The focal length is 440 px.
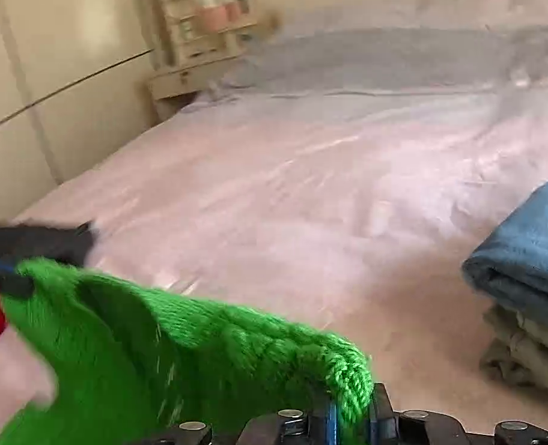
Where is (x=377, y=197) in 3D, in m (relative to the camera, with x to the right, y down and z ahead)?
(0.130, -0.032, 0.553)

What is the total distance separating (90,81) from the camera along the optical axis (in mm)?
1813

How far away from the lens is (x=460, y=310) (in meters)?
0.36

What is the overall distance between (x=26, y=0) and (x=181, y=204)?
1.54 metres

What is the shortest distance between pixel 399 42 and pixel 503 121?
1.757 feet

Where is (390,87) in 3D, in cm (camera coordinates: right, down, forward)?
(25.3, -31.2, 96.2)

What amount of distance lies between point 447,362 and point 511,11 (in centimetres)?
109.8

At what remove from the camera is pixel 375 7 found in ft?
4.06

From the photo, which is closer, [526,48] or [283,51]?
[526,48]

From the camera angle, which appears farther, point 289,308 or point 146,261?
point 146,261

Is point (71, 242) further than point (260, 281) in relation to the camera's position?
Yes

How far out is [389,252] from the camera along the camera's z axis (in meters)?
0.46

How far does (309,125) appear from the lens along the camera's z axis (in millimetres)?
860

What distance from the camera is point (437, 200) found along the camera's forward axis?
51.7 cm

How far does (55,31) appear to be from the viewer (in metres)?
1.63

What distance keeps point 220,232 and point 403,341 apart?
0.31 metres

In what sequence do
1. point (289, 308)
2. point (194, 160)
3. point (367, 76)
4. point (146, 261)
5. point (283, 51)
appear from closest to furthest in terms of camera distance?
1. point (289, 308)
2. point (146, 261)
3. point (194, 160)
4. point (367, 76)
5. point (283, 51)

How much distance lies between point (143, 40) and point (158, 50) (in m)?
0.11

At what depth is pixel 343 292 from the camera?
1.397 ft

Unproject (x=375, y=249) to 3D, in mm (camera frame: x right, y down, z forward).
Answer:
(109, 29, 471)

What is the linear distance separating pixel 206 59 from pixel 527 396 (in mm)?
1746

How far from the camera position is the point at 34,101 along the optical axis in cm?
163.0

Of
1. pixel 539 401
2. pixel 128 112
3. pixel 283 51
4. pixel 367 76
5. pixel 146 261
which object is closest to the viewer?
pixel 539 401
